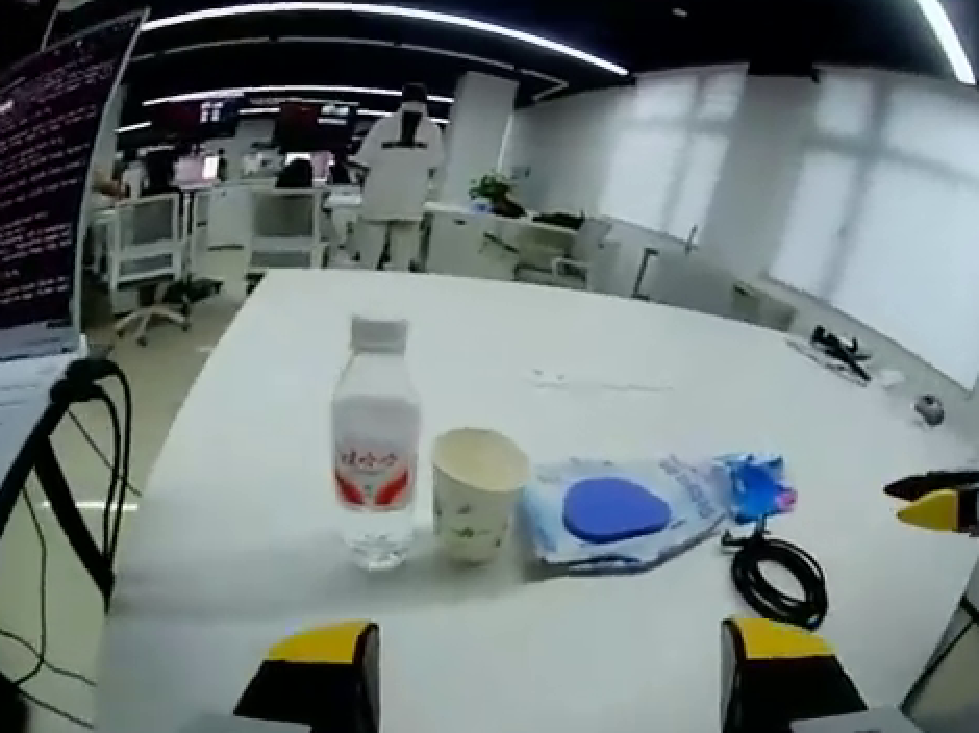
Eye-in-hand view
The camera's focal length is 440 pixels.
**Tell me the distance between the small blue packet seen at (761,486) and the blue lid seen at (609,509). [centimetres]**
23.4 cm.

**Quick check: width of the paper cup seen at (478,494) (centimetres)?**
5.7 cm.

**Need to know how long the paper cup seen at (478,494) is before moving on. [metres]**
0.099 m.

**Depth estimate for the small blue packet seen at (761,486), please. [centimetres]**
50.1 cm.

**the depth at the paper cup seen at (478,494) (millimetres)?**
270 mm.

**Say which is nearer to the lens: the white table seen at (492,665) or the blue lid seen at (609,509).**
The white table.

